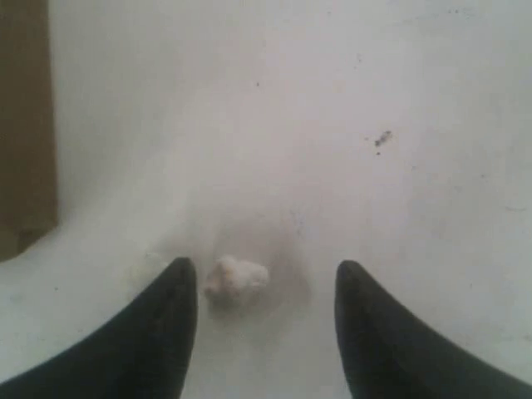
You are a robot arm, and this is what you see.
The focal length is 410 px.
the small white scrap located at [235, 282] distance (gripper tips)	21 mm
